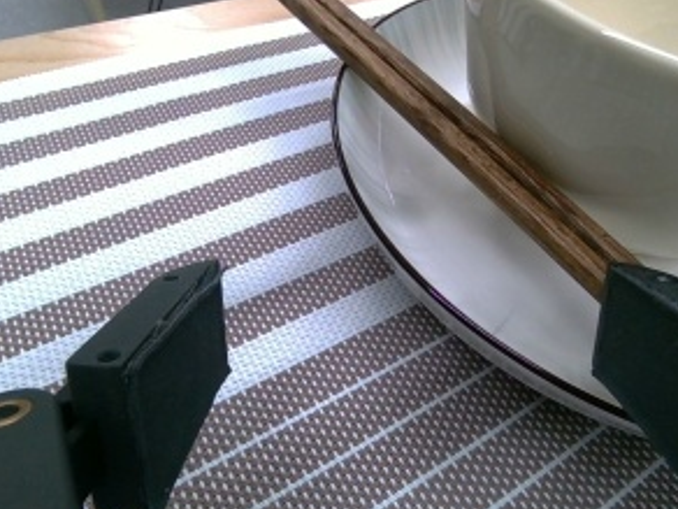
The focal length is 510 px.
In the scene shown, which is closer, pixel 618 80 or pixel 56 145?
pixel 618 80

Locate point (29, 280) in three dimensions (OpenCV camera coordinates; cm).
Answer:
(-8.2, 0.7, 13.7)

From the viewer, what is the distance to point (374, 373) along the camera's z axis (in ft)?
0.409

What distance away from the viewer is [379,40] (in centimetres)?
13.6

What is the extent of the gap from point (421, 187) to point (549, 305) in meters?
0.050

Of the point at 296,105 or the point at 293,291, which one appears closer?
the point at 293,291

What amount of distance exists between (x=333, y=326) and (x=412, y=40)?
0.348 feet

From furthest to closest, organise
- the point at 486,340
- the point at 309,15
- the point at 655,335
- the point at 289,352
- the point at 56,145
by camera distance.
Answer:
the point at 56,145 → the point at 309,15 → the point at 289,352 → the point at 486,340 → the point at 655,335

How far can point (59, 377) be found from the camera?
121mm

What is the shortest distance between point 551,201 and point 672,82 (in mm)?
32

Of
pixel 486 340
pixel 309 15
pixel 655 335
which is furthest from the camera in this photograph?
pixel 309 15

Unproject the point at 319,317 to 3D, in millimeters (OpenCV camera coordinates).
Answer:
(-5, 17, 134)

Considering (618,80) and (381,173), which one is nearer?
(618,80)

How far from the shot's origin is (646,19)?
16.4cm

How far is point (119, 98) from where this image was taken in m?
0.185

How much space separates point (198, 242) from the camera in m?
0.147

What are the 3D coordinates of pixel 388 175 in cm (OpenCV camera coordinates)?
(1.5, -2.3, 14.7)

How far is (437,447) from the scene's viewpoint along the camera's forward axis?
0.373 ft

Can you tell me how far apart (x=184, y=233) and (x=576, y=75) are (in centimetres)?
10.9

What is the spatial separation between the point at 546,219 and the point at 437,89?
4.3cm

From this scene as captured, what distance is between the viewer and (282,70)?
0.200 meters

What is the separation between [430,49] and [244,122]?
7.1 cm

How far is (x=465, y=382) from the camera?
0.124 meters
